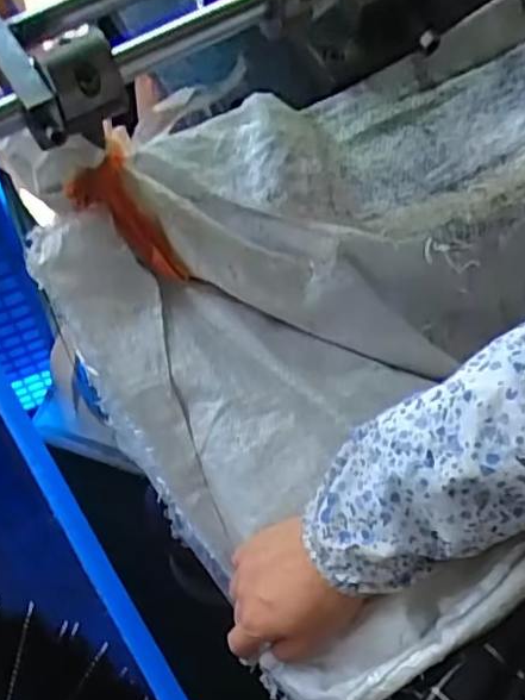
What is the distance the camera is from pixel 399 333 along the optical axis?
0.461 m

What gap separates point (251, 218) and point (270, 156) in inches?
1.50

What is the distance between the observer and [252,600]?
0.400m

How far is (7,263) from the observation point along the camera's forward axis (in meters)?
0.689

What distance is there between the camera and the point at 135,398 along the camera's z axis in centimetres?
46.9

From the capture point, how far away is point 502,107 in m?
0.543

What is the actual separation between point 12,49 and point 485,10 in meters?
0.328

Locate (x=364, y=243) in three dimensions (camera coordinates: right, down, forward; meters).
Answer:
(0.057, -0.054, 0.444)

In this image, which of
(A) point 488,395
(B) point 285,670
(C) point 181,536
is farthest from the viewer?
(C) point 181,536

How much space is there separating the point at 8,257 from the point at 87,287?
10.29 inches

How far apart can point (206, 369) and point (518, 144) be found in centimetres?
24.8

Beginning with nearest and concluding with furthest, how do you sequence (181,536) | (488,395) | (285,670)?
(488,395), (285,670), (181,536)

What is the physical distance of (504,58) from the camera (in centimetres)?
56.6

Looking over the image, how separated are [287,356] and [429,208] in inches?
4.83

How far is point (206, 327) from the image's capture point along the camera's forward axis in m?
0.463

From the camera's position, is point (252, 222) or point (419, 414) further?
point (252, 222)

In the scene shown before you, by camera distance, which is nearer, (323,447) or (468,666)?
(468,666)

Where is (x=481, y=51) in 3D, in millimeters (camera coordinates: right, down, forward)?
(145, -189, 565)

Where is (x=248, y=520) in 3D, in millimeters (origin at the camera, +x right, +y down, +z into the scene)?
(-9, 115, 451)

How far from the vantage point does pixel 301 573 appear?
0.386 m

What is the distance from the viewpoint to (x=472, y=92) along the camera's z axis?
0.548m

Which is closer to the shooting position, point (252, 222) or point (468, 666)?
point (468, 666)

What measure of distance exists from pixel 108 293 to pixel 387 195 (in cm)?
18.5
